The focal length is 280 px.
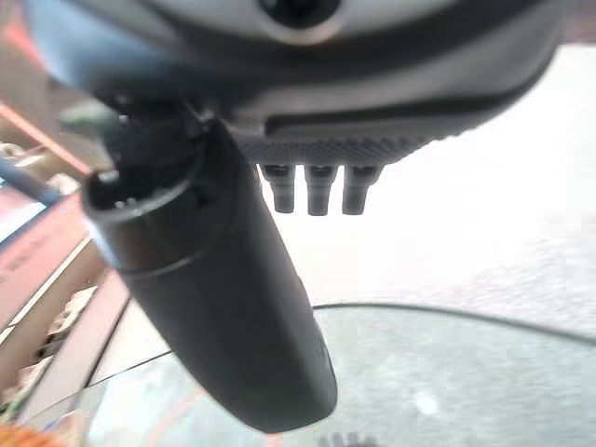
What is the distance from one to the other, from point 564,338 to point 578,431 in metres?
0.037

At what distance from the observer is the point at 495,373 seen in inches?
5.01

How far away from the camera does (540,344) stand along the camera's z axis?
0.400 feet

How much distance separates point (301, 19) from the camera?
43mm

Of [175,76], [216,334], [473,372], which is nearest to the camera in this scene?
[175,76]

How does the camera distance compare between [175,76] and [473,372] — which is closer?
[175,76]

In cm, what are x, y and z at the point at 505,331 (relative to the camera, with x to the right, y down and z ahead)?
(10.1, 4.7, 13.4)

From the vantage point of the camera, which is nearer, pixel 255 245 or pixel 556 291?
pixel 255 245

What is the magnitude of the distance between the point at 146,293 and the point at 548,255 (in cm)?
22.3

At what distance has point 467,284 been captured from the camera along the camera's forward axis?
192 mm

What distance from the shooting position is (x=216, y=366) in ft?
0.245

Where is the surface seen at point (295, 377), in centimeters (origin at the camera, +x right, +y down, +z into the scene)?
(0.0, 4.3, 8.4)

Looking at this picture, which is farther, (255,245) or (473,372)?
(473,372)

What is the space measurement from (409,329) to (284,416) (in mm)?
112

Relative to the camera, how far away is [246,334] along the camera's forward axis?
0.071 meters

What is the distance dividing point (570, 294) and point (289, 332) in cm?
17.2

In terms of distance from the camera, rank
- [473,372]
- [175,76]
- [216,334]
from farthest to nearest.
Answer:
1. [473,372]
2. [216,334]
3. [175,76]

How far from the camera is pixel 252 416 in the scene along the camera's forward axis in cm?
8.7

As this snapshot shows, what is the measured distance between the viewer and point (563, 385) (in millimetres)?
108

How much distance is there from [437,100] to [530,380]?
0.131 metres

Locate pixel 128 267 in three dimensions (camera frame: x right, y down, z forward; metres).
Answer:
(-0.036, 0.007, 0.060)

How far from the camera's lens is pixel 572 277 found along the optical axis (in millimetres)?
159

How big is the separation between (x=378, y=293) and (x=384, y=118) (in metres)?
0.197
